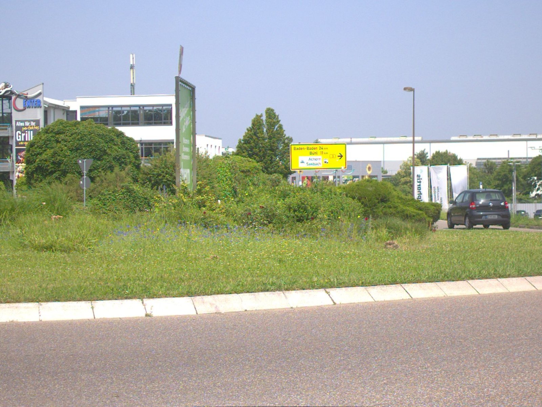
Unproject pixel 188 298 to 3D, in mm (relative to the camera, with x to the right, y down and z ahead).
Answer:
(-833, 954, 11751)

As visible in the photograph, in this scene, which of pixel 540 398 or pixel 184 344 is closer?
pixel 540 398

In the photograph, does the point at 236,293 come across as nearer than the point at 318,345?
No

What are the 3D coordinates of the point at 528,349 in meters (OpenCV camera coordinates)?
(2.12, 1.19, 9.56)

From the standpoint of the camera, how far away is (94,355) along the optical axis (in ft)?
30.0

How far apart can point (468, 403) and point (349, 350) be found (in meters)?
2.11

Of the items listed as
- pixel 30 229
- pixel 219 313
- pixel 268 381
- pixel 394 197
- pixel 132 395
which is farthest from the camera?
pixel 394 197

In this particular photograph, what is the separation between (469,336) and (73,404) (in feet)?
13.4

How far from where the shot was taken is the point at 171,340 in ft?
32.5

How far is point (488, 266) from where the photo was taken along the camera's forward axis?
15.4m

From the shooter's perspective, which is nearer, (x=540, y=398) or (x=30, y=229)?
(x=540, y=398)

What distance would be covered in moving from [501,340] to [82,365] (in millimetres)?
3622

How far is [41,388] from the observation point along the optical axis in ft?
26.3

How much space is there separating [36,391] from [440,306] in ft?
18.5

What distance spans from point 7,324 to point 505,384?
4.94m

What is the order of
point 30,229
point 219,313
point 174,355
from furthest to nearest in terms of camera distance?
point 30,229 > point 219,313 > point 174,355

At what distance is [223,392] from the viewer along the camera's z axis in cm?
772

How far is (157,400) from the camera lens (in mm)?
7515

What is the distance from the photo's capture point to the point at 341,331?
1040 cm

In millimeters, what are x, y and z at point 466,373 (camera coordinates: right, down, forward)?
(1436, 1239, 8495)

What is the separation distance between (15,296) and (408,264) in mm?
5722

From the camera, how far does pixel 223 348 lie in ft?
31.5

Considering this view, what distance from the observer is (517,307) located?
1225 cm
